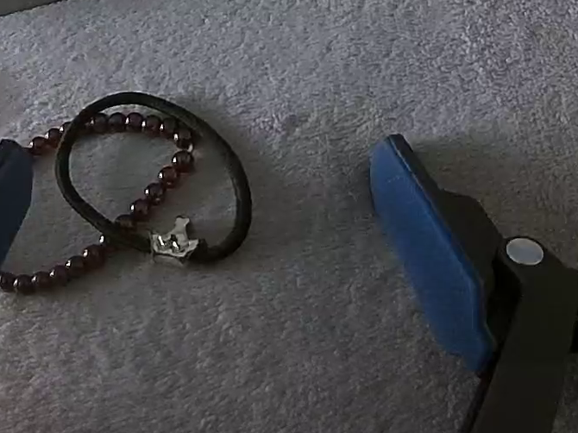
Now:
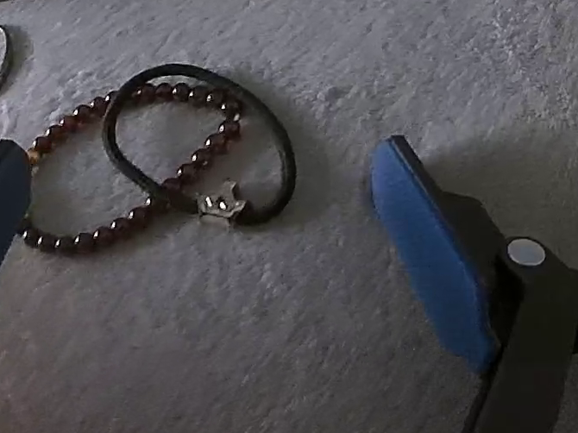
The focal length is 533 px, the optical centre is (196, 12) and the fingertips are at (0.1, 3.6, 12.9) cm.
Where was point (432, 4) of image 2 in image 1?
[396, 17]
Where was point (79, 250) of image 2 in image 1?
[36, 289]
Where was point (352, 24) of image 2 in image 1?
[311, 42]
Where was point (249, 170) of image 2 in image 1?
[203, 206]
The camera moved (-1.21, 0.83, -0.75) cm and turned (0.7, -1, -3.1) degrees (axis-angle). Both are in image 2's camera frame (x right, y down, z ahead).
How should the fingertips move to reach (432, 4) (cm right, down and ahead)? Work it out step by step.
Same point in image 1: (396, 17)
Lens distortion: significant, but it mostly cancels in the depth
Corrected for the turn = (396, 17) rotated by (-0.7, 1, 3.1) degrees = (406, 35)
Shift in y = 35 - 4 = 31 px
Pixels from centre = 35 - 12 = 23 px
Depth = (focal length * move down - pixels from centre * move ahead) / shift = (533 * 0.83 - 23 * (-0.75)) / 31 = (442.39 - (-17.25)) / 31 = 459.64 / 31 = 14.8 cm
Right of the camera ~ 7.0 cm
Down from the camera ~ -0.2 cm
Offset = (right, down, depth) - fingertips = (7.0, -0.2, 14.8) - (0.1, 3.6, 12.9) = (6.9, -3.8, 1.9) cm
Is that point where the fingertips would close? no
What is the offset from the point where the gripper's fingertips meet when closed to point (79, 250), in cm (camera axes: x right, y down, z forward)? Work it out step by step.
Same point in image 1: (36, 289)
Lens distortion: too large to triangulate
Estimated depth ~ 12.8 cm
Right of the camera ~ -3.1 cm
Down from the camera ~ 6.3 cm
Offset = (right, down, depth) - fingertips = (-3.1, 6.3, 12.8) - (0.1, 3.6, 12.9) = (-3.2, 2.7, -0.1) cm
Is that point where the fingertips would close? no
